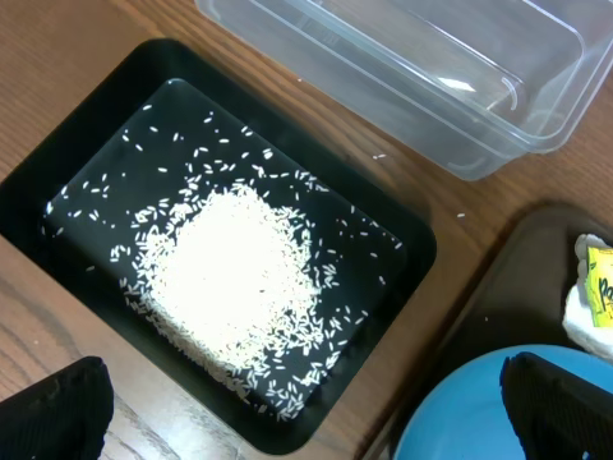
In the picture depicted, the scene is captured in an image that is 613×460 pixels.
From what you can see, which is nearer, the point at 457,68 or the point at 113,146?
the point at 113,146

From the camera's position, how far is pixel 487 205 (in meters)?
0.341

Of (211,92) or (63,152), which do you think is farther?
(211,92)

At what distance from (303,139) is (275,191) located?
4.6 cm

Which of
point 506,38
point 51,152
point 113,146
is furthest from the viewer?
point 506,38

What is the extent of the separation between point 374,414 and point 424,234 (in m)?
0.136

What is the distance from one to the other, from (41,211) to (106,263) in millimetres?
66

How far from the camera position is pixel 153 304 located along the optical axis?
0.308m

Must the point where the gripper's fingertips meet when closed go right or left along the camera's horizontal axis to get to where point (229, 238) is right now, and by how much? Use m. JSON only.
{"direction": "left", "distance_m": 0.059}

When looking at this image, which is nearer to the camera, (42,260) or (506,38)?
(42,260)

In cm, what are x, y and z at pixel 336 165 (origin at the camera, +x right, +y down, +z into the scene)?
(2.3, -4.9, 31.7)

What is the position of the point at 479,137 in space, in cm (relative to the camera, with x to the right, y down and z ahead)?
(11.7, -6.2, 28.0)

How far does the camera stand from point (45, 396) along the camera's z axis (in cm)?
7.6

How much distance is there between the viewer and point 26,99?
1.116 feet

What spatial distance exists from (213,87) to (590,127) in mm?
326

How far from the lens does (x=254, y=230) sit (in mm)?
323

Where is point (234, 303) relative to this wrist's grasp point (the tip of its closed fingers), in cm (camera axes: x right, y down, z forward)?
(-5.3, 2.1, 21.6)

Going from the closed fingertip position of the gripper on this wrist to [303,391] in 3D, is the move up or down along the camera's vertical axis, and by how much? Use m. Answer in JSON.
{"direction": "down", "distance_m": 0.083}

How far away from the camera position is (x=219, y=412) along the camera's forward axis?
0.902 ft

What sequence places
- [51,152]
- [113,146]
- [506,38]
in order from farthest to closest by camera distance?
[506,38]
[113,146]
[51,152]

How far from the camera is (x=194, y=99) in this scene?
34.4 cm

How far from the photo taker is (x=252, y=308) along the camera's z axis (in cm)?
31.1

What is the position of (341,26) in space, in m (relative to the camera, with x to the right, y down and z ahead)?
(0.022, -0.131, 0.266)

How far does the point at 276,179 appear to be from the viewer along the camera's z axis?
33.3 centimetres

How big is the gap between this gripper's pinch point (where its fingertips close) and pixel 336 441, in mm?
233

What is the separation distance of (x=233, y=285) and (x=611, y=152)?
1.118 feet

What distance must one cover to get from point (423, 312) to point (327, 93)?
196 mm
